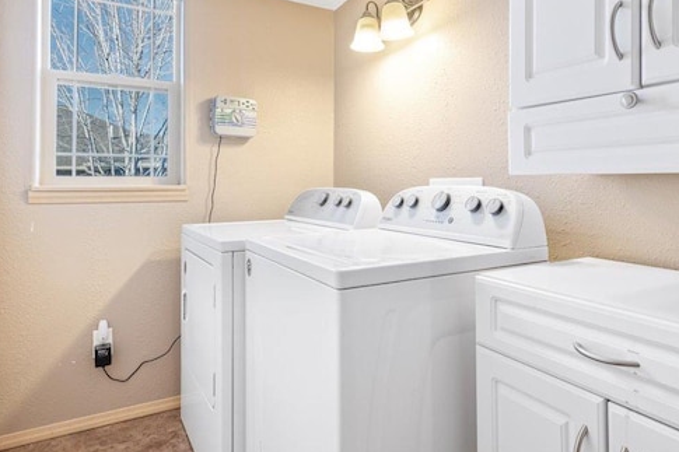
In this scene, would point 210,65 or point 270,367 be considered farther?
point 210,65

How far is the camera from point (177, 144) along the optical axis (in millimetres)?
2457

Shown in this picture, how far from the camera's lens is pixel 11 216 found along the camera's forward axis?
2.10 m

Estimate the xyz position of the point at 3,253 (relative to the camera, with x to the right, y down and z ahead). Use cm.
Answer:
(-149, 12, 210)

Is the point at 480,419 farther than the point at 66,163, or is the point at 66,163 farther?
the point at 66,163

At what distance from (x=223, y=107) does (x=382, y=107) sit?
833mm

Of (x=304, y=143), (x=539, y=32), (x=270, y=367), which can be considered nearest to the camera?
(x=539, y=32)

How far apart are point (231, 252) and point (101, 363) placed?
1161mm

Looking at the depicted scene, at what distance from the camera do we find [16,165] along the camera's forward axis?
2086 millimetres

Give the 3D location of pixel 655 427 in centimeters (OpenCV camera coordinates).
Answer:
(53, 34, 74)

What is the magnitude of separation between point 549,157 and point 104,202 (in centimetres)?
204

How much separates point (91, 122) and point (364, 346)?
6.50ft

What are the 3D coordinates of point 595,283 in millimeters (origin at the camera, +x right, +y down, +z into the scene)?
(580, 129, 990)

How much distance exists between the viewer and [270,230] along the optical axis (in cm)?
197

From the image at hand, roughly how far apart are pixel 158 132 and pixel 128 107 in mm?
191

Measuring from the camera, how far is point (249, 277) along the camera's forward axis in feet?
5.02

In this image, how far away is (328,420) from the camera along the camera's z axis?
1.08 m

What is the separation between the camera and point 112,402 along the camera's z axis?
2342 mm

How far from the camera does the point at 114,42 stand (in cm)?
235

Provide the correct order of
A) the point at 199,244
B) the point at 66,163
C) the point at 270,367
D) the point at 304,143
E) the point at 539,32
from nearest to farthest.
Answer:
the point at 539,32
the point at 270,367
the point at 199,244
the point at 66,163
the point at 304,143

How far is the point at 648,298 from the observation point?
2.81ft

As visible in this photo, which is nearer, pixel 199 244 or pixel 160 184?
pixel 199 244

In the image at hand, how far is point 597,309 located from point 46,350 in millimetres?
2333
